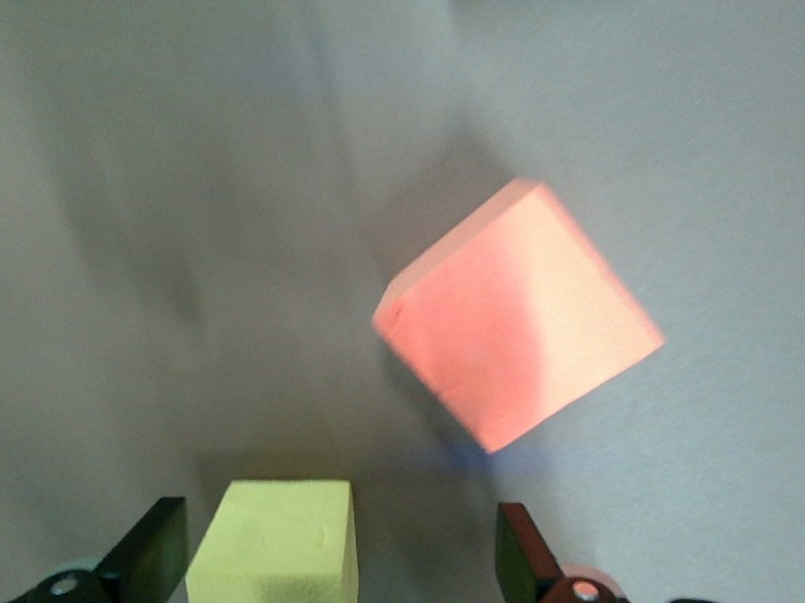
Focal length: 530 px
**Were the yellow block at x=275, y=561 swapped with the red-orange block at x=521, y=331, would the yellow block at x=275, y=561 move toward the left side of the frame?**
no

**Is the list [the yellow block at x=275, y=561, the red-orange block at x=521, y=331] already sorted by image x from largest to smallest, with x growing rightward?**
no

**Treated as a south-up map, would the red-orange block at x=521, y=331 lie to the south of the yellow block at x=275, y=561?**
yes

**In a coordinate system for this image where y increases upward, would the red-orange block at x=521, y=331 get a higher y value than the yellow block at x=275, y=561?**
yes

